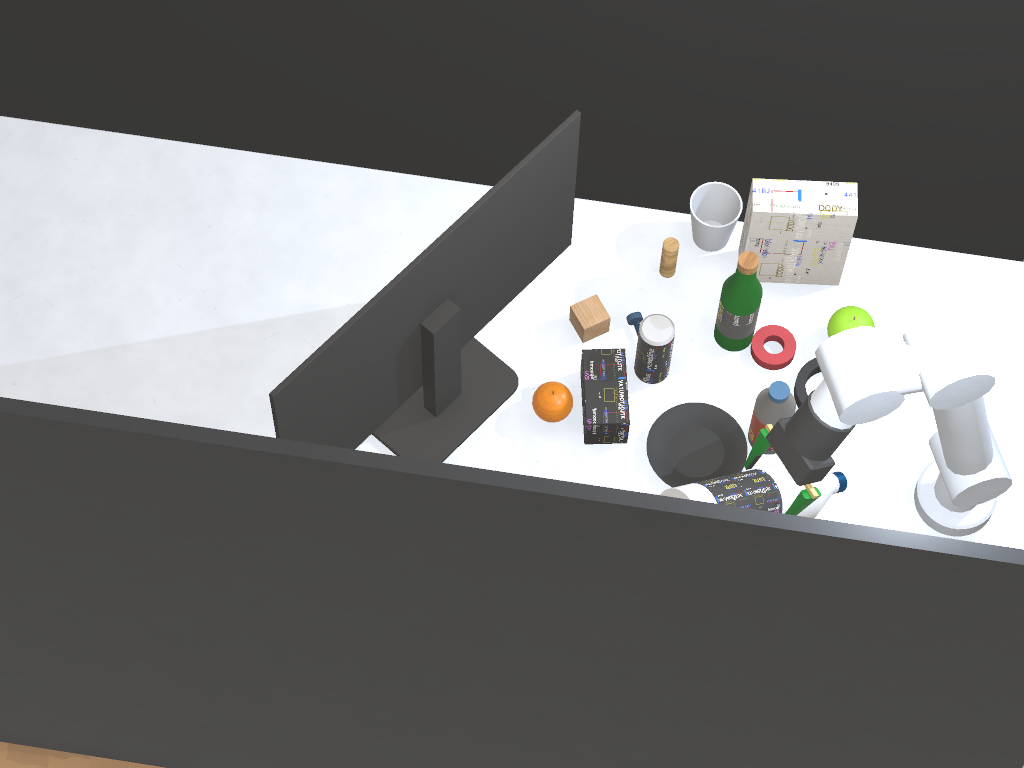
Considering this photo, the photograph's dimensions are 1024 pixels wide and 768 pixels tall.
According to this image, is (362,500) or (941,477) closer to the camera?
(362,500)

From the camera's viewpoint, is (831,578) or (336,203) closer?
(831,578)

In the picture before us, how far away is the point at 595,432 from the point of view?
11.943ft

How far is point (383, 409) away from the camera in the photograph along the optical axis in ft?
11.687

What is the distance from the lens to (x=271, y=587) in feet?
11.260

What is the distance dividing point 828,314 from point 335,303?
2.469 ft

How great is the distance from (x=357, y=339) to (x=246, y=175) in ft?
2.173

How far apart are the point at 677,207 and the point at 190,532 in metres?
1.402

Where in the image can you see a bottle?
[739,305]

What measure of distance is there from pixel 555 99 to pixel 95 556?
1.193m

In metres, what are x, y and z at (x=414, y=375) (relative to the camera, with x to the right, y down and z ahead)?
(-0.141, -0.012, 3.571)

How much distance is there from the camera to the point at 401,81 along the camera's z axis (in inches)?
163.66

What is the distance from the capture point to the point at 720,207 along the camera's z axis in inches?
150.12

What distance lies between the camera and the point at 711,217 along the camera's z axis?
3.839m

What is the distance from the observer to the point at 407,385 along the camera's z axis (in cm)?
357.5

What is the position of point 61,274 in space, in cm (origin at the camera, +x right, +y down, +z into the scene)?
(-69.0, -16.8, 379.1)

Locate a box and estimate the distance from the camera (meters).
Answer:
(604, 396), 3.634 meters

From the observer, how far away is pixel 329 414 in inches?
134.08

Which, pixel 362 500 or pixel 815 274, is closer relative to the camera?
pixel 362 500
